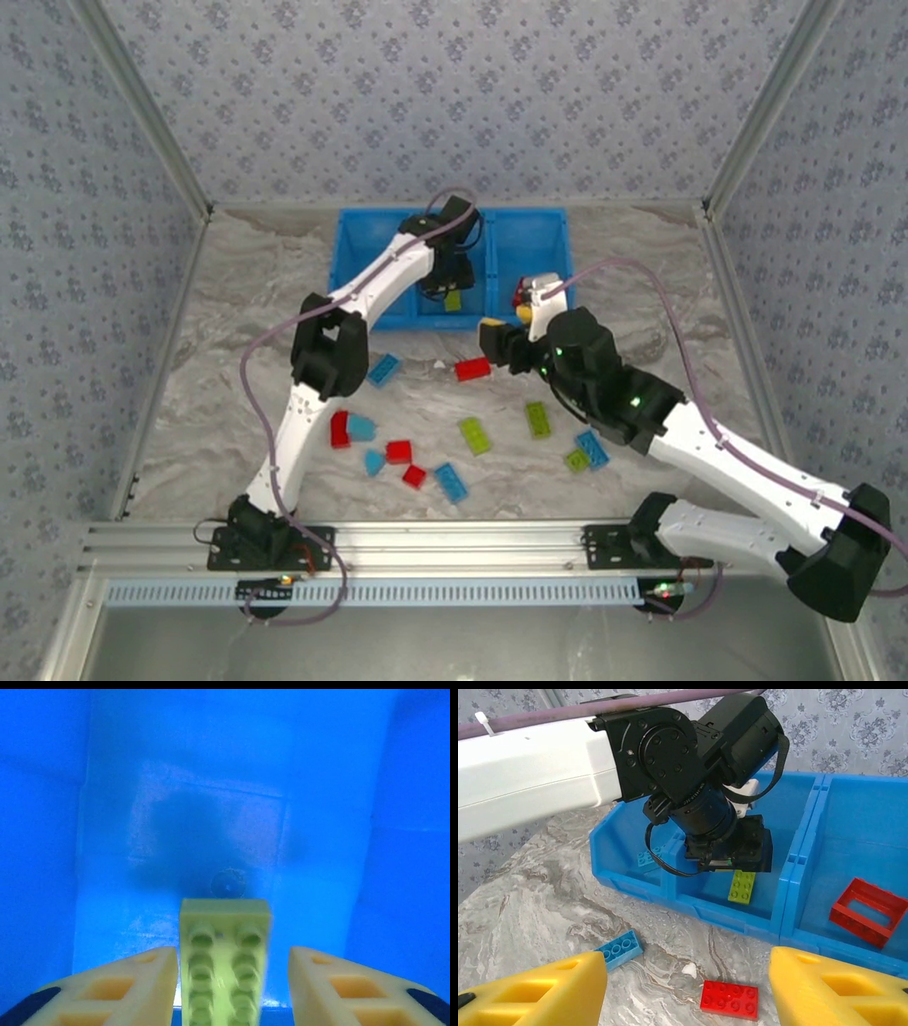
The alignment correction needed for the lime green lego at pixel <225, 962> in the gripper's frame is 0.1 inches to the left and 0.4 inches down.
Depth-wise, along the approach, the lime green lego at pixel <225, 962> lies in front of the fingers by 0.4 inches.
